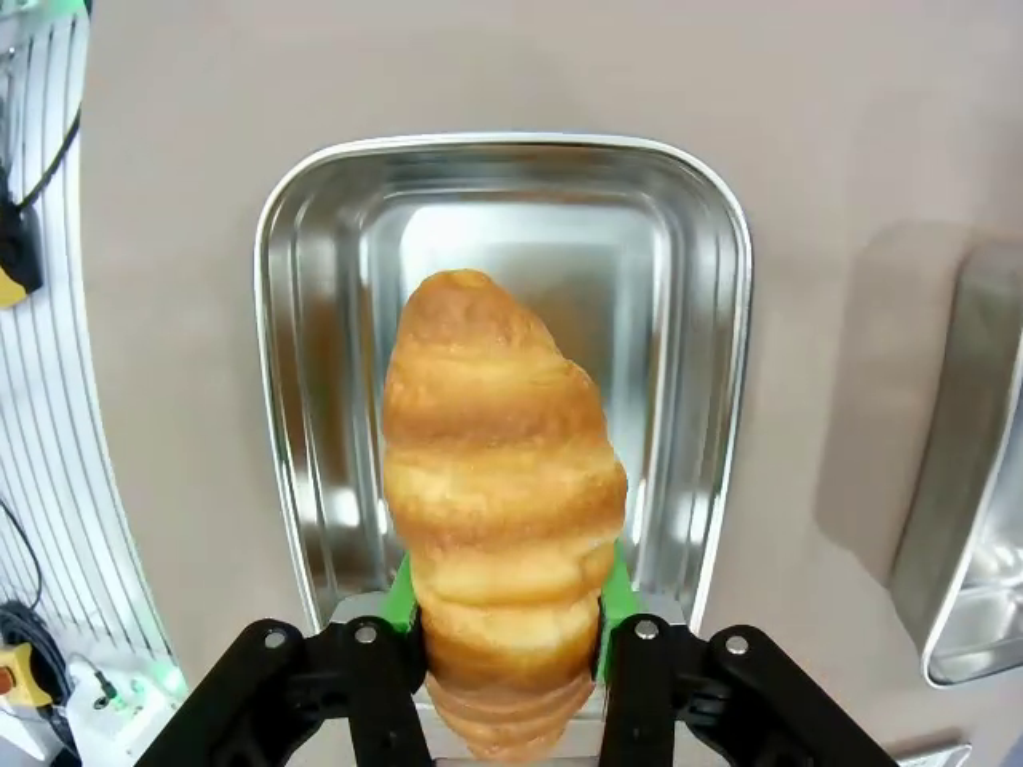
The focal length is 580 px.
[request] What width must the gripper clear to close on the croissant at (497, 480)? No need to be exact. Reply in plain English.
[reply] Side to side, the width of the croissant at (497, 480) is about 46 millimeters.
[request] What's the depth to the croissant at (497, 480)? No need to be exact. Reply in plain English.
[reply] The range from the camera to the croissant at (497, 480) is 100 millimeters.
